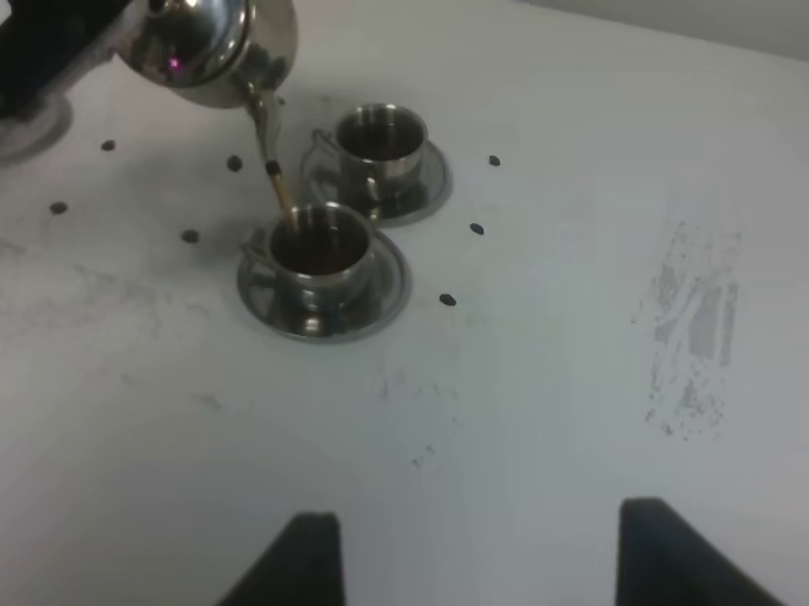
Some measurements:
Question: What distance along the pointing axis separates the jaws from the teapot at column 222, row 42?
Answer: 28.8 centimeters

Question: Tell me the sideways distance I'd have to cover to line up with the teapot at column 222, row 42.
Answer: left by 9.8 centimeters

